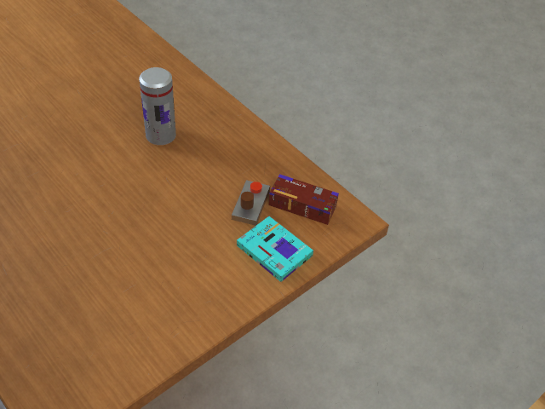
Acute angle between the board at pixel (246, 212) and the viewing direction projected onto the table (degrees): 12
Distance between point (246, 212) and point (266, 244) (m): 0.07
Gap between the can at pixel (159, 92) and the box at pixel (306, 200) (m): 0.21
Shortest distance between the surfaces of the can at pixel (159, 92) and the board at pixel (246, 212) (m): 0.16
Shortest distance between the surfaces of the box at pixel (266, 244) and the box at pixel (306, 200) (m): 0.03
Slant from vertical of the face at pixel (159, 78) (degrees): 89
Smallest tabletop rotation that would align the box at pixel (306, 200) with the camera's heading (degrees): 72
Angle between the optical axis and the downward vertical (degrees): 42
